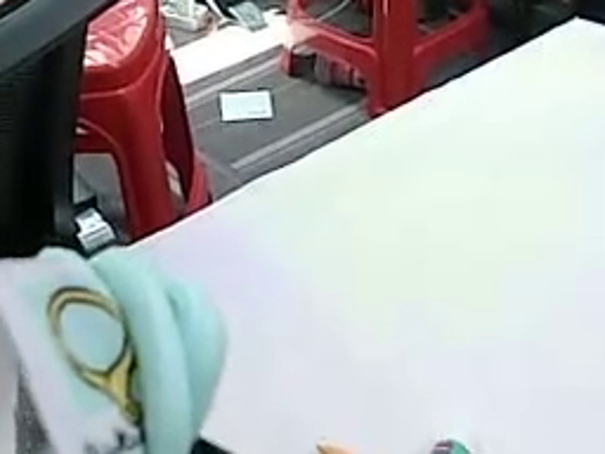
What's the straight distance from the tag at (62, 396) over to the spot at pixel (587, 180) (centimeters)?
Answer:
Looks like 62.2 cm.
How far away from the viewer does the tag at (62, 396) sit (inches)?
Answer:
Close to 4.4 in.
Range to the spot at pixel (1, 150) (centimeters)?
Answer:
It's roughly 64.9 cm from the lens.
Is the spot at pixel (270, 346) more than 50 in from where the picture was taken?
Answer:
No.
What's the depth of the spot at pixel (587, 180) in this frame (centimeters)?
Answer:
Estimated at 69.8 cm.
